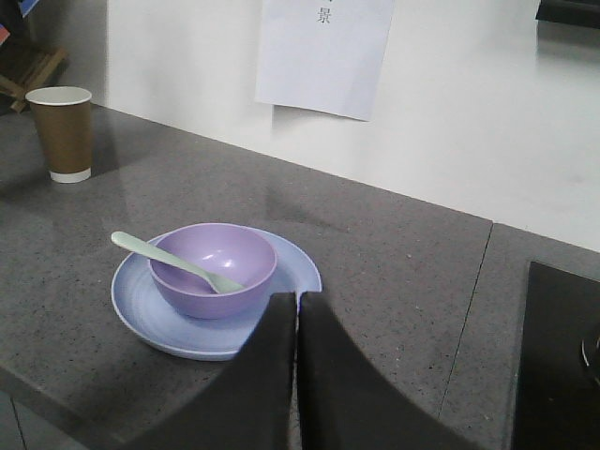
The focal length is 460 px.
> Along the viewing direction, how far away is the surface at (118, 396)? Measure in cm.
40.4
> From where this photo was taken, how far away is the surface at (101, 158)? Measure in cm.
83.1
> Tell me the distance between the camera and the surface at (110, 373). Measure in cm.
42.4
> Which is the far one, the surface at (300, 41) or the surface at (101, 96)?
surface at (101, 96)
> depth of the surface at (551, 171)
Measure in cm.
70.5
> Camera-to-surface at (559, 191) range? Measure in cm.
71.1
